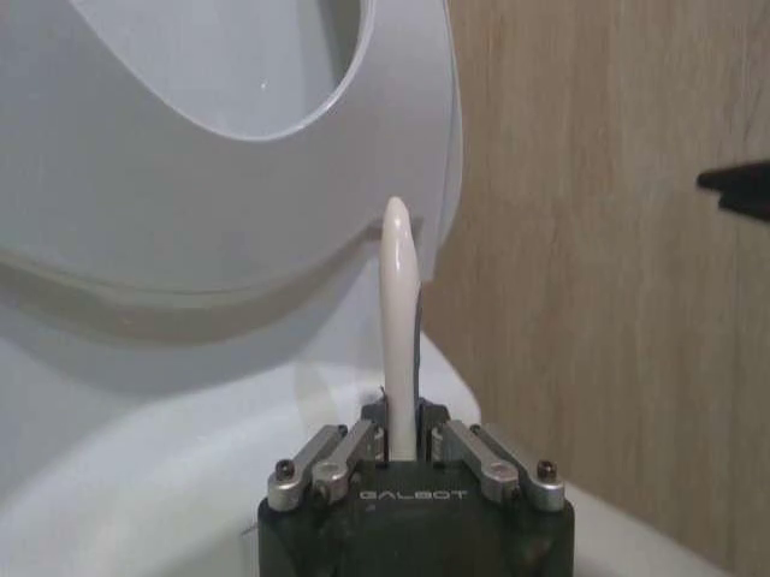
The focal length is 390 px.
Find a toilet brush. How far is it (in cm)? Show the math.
Position in the image: (400, 325)
Edges: (381, 330), (418, 328)
Apparent size = √((418 − 381)² + (330 − 328)²) = 37 px
Actual size ≈ 1.9 cm
Depth = focal length × actual size / apparent size = 390 × 1.9 / 37 = 20.0 cm
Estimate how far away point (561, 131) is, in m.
0.53
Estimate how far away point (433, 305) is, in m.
0.70
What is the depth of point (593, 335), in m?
0.53
